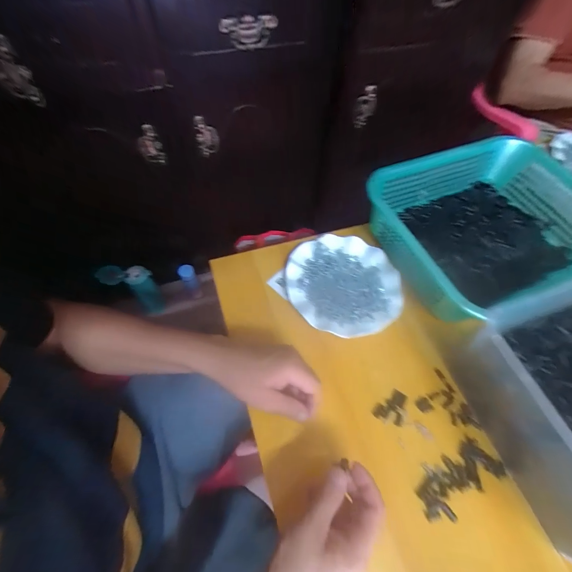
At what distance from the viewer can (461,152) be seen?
0.536m

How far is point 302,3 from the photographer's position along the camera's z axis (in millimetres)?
518

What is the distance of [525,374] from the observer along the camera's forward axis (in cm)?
29.6

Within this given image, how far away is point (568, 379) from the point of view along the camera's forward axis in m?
0.412

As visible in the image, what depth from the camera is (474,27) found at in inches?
23.70

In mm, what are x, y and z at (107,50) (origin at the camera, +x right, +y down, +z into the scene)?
(-289, -381, 470)

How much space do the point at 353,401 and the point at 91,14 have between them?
68.5 centimetres

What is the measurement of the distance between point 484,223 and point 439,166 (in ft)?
0.471

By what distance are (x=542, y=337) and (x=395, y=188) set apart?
1.078 ft

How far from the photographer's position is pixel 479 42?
64.8 cm

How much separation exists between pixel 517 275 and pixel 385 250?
0.227 m

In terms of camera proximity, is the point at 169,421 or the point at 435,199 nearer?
the point at 169,421

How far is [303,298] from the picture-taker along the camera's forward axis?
462mm

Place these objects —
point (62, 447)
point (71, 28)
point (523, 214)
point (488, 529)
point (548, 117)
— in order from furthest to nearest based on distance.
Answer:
1. point (548, 117)
2. point (523, 214)
3. point (71, 28)
4. point (488, 529)
5. point (62, 447)

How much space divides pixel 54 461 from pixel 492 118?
3.751ft

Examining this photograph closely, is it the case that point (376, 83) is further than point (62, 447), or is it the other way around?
point (376, 83)

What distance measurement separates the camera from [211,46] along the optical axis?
472 mm

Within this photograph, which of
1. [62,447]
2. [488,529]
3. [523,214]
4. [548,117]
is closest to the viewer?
[62,447]

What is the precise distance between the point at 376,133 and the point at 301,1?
1.084ft

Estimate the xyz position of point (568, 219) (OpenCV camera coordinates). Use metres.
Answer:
(0.532, -0.125, 0.546)

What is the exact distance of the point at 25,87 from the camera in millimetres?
429

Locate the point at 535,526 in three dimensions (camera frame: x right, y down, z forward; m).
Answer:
(0.297, 0.286, 0.346)

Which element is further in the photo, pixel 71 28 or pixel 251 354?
pixel 71 28
